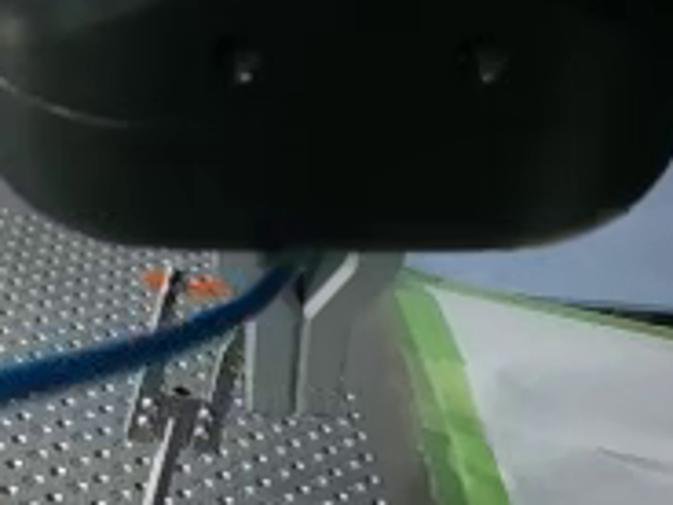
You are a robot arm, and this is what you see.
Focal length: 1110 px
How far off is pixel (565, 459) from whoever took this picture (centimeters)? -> 66.1
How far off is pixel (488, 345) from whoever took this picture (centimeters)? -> 77.2
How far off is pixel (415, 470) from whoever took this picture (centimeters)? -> 59.1
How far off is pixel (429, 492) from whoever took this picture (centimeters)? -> 57.6
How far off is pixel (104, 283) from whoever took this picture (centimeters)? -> 68.0
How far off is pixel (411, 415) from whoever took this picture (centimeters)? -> 64.3
